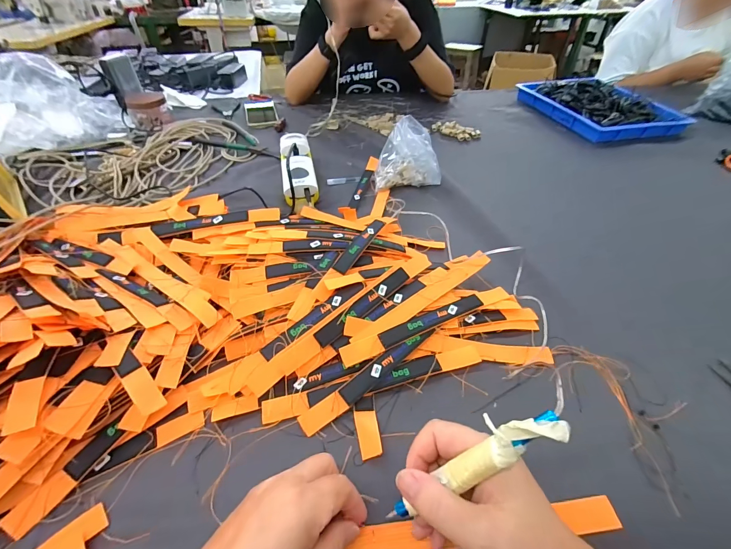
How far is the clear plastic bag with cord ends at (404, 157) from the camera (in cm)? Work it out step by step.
Edge pixels: (408, 114), (408, 185)
Actual span ≈ 13.1 cm
Apparent span = 185 - 114 = 71 px
Focal length ≈ 330 px
Depth = focal length · actual span / apparent span = 330 · 13.1 / 71 = 60.9 cm
